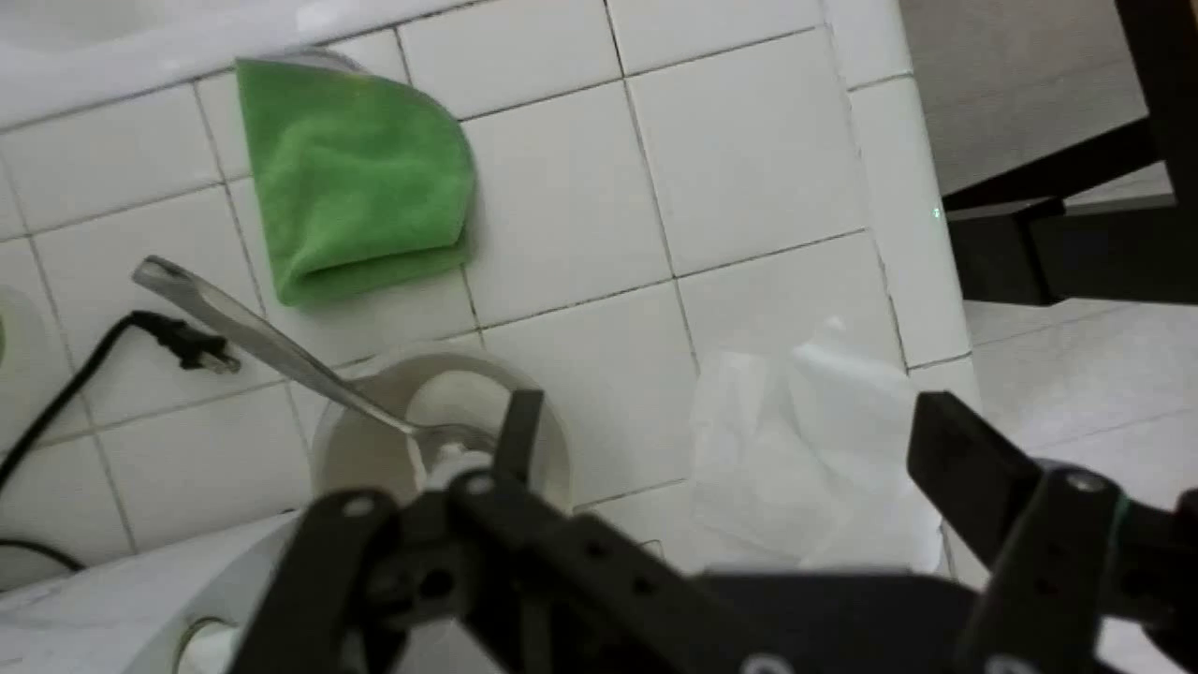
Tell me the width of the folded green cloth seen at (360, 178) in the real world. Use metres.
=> Around 0.112 metres
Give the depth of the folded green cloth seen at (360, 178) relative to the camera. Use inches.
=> Around 13.8 inches
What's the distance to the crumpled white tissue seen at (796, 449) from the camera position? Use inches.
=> Around 13.5 inches
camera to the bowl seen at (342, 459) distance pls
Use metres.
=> Around 0.338 metres
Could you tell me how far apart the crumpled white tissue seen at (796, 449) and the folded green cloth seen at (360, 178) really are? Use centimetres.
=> Around 25.9 centimetres
